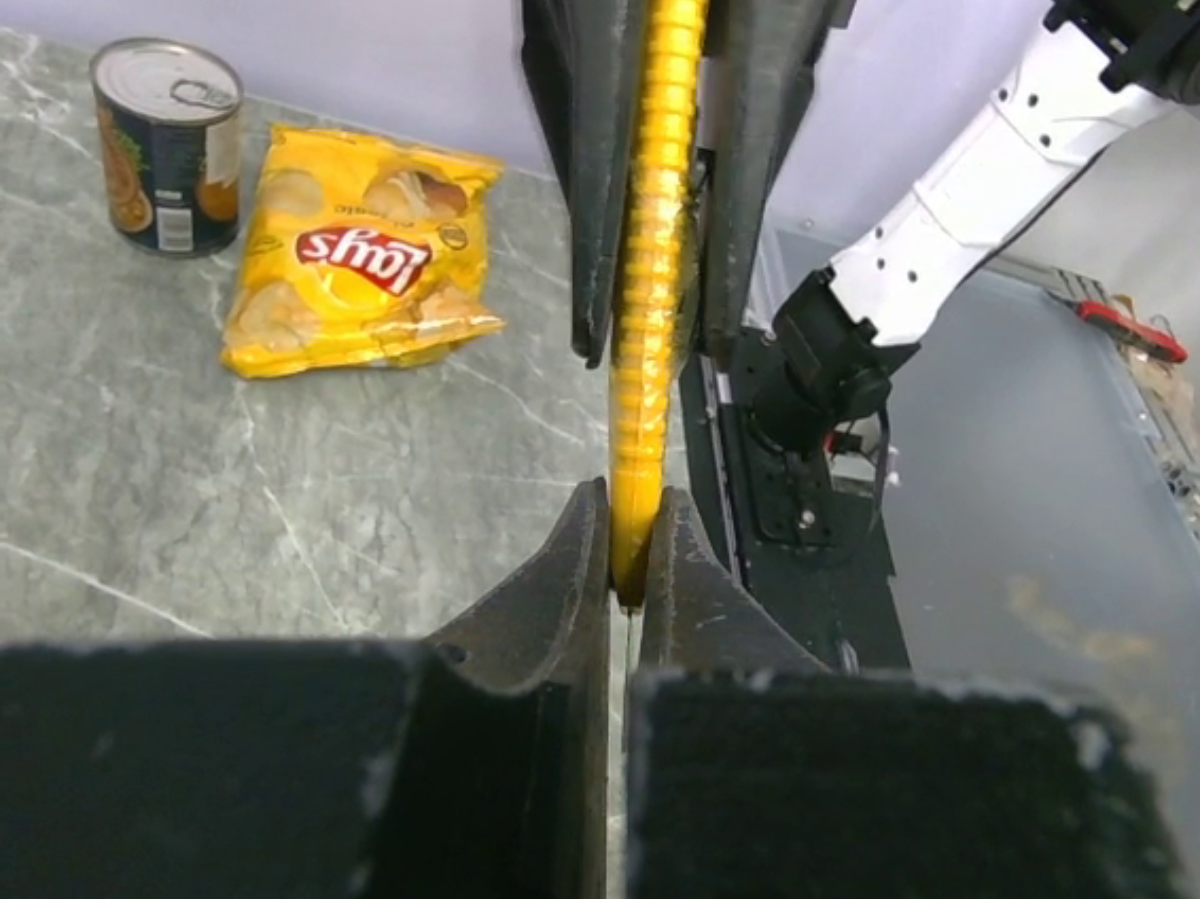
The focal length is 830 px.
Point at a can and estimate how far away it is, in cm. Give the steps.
Pixel: (166, 96)
Edge pixels: (167, 41), (167, 255)
Span in the image = 255 − 41 = 214 px
Actual span ≈ 12.5 cm
Distance = focal length × actual span / span in the image = 830 × 12.5 / 214 = 48.5 cm
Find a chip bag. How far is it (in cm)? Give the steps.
Pixel: (365, 266)
Edge pixels: (244, 249), (486, 273)
Span in the image = √((486 − 244)² + (273 − 249)²) = 243 px
Actual span ≈ 15.7 cm
Distance = focal length × actual span / span in the image = 830 × 15.7 / 243 = 53.6 cm
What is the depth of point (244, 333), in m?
0.482
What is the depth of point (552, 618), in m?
0.087
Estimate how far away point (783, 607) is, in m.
0.550
